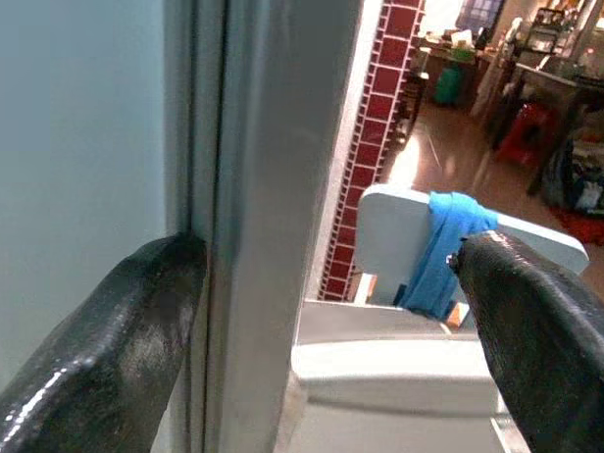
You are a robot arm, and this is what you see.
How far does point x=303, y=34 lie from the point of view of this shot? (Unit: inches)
Roughly 2.9 in from the viewpoint.
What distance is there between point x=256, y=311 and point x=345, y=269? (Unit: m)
They're about 0.845 m apart.
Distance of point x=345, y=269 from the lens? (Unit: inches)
I'd say 36.9 in.
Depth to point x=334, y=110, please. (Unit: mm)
Close to 82 mm.
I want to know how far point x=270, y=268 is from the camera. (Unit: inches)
The depth is 3.9 in.
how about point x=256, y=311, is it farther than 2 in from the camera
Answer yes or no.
yes
